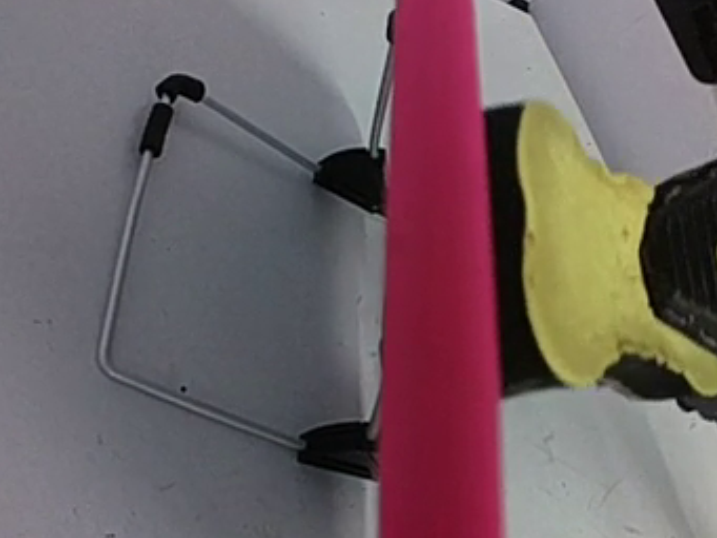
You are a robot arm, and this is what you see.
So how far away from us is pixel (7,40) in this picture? 28.5 cm.
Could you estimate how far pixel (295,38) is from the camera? 44.3 cm.
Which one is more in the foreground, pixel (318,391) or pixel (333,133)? Pixel (318,391).
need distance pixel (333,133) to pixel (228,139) 8.6 cm.
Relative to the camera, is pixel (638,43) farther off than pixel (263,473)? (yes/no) Yes.
